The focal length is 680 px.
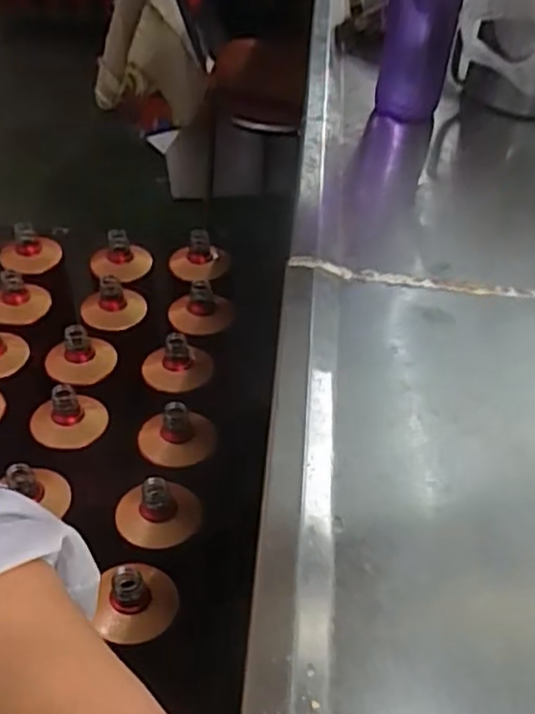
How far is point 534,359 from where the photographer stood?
66.0cm

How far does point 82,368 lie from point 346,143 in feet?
1.228

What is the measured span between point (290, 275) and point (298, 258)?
0.046ft

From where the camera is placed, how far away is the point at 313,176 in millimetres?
740

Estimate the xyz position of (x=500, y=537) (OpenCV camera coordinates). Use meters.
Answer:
(0.261, 0.206, 0.752)

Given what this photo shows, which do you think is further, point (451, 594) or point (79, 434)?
point (451, 594)

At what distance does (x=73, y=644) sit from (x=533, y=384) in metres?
0.548

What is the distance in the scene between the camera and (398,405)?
0.722 metres

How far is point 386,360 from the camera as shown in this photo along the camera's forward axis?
2.261 feet

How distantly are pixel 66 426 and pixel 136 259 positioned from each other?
0.963ft

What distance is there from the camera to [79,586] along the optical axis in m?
0.312

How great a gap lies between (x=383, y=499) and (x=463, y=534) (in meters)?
0.099

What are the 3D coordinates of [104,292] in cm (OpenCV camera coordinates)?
(-19.9, -6.7, 86.4)

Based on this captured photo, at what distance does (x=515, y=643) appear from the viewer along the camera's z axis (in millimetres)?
746

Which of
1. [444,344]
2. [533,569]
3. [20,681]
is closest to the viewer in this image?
[20,681]

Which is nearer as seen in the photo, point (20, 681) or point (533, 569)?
point (20, 681)

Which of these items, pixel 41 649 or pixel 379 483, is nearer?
pixel 41 649

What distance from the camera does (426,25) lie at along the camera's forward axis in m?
0.883

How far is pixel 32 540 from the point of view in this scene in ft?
0.900

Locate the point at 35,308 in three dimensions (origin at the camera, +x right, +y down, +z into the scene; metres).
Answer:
(-0.285, -0.049, 0.863)

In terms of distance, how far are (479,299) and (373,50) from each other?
1.645 ft

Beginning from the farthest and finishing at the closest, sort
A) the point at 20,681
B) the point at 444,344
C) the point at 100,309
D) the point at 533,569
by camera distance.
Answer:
the point at 100,309 → the point at 533,569 → the point at 444,344 → the point at 20,681

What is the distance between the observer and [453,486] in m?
0.757
